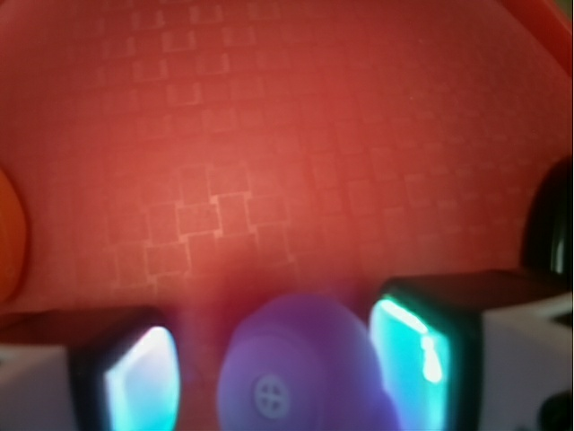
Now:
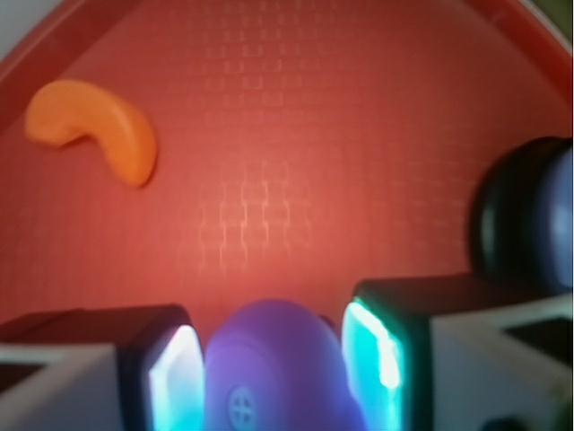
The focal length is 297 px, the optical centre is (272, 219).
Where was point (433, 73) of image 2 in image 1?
[454, 60]
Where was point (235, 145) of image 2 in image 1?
[163, 207]
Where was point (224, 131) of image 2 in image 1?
[141, 183]
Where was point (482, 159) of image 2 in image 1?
[529, 183]
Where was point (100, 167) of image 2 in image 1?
out of view
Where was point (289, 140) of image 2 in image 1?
[254, 187]
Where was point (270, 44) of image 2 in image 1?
[204, 26]
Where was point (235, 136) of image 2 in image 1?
[161, 189]
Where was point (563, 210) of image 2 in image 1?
out of view
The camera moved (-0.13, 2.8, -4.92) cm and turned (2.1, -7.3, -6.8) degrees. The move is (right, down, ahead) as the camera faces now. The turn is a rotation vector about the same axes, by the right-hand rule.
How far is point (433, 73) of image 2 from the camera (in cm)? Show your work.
Match in image 1: (454, 60)
Lens distortion: too large to triangulate
Estimated depth ≈ 12.9 cm
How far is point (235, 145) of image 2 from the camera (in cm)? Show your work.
Match in image 1: (163, 207)
Lens distortion: small
With the camera's turn undone = (163, 207) rotated by (-2.1, 7.3, 6.8) degrees = (206, 208)
Parallax in y = 208 − 145 = 63 px
Pixels from centre = 208 − 219 = -11 px
Depth = (focal length × move down − pixels from centre × move ahead) ÷ parallax = (297 × 2.8 − (-11) × (-4.92)) ÷ 63 = (831.6 − 54.12) ÷ 63 = 777.48 ÷ 63 = 12.3 cm
